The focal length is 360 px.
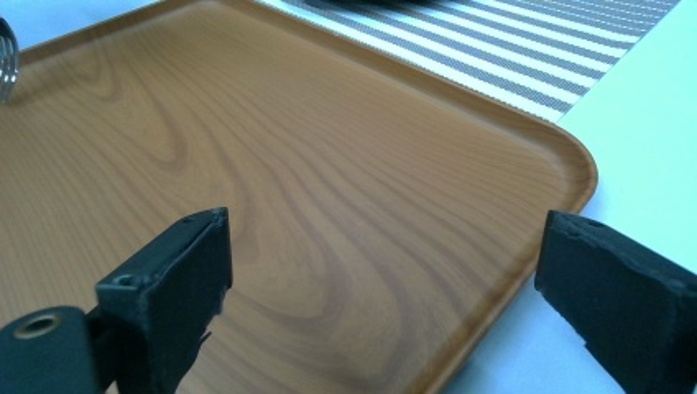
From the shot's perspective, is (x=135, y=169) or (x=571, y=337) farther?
(x=135, y=169)

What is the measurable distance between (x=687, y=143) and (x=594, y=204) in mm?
69

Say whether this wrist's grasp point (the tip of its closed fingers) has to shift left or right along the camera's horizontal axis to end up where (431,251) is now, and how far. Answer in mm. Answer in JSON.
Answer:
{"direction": "right", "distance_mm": 26}

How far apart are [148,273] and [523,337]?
122 mm

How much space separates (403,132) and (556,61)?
128 mm

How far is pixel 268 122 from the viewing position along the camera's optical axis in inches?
8.38

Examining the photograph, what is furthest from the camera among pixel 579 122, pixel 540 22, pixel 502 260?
pixel 540 22

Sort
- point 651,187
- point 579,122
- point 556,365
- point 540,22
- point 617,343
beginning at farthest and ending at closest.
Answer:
point 540,22, point 579,122, point 651,187, point 556,365, point 617,343

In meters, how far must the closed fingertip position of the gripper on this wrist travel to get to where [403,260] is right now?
0.040

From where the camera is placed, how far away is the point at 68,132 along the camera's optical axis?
225 mm

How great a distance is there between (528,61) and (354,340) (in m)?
0.218

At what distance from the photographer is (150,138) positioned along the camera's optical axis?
0.213 metres

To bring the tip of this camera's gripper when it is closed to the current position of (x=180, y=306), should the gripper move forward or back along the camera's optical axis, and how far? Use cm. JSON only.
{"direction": "back", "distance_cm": 4.5}

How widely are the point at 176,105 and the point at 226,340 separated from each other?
0.545 feet

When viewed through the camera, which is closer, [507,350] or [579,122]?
[507,350]

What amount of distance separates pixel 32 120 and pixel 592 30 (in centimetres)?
39.8

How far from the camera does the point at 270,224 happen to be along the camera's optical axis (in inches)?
6.46

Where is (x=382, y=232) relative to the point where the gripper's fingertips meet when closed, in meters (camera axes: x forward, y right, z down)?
(0.043, 0.006, 0.007)

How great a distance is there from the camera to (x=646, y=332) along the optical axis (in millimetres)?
62

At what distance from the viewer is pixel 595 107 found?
0.662 ft

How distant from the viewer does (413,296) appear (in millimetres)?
136

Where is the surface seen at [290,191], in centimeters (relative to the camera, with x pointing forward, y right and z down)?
(17.6, -2.8, -0.3)

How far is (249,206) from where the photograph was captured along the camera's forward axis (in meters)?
0.172

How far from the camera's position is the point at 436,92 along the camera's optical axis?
0.212m

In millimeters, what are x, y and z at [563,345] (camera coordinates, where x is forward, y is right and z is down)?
(123, 75, 51)

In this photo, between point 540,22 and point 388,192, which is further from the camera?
point 540,22

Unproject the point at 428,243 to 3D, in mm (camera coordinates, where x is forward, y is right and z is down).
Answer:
(150, 34, 19)
